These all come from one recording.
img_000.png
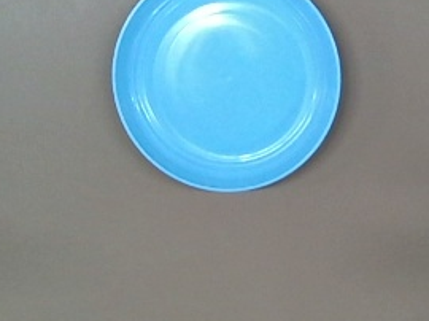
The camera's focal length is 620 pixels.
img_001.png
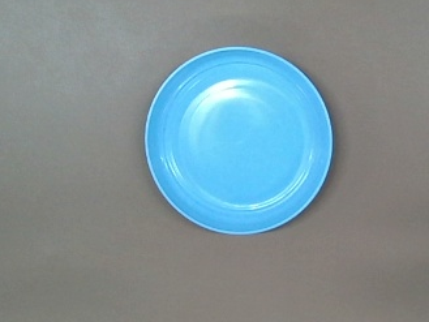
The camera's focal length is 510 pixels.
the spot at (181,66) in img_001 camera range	542 mm.
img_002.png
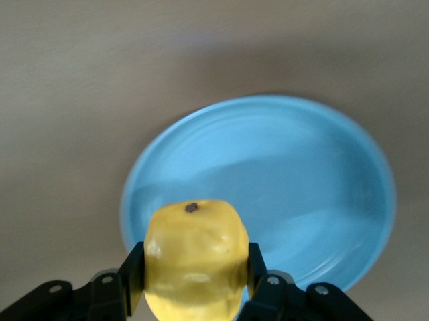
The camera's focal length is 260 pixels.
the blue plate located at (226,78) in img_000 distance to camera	545 mm.
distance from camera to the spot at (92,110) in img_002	186 mm.
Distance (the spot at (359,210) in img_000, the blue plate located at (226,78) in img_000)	171 mm.
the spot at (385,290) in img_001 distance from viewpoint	545 mm.
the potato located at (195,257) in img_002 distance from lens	122 mm.
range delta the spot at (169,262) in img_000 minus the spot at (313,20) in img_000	81 mm.
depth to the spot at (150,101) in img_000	557 mm.
